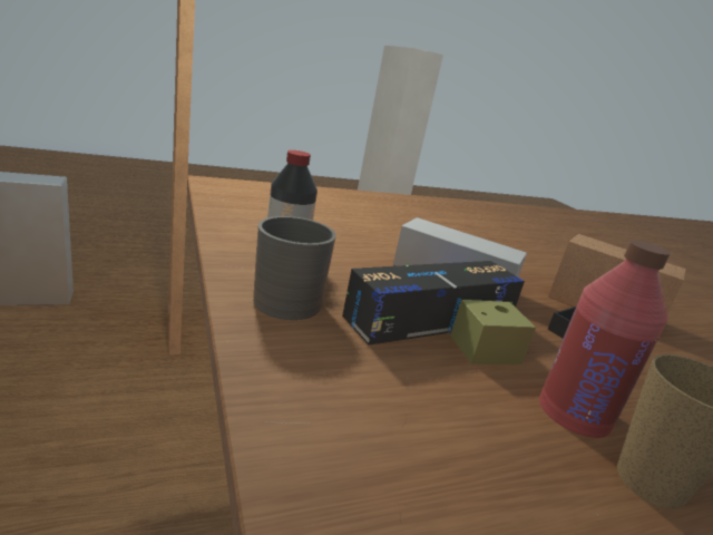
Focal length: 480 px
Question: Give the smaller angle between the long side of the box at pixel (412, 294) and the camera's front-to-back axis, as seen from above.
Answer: ~57°.

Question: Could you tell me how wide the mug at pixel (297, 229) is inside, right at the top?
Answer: ~3.0 in.

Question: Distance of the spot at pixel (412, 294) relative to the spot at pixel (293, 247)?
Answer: ~5.2 in.

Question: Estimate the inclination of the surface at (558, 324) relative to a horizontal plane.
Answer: ~90°.

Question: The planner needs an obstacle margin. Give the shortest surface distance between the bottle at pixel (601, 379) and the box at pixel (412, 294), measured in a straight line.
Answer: ~4.5 in.

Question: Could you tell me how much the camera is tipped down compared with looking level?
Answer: ~23°.

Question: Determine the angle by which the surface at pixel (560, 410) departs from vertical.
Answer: ~1°.

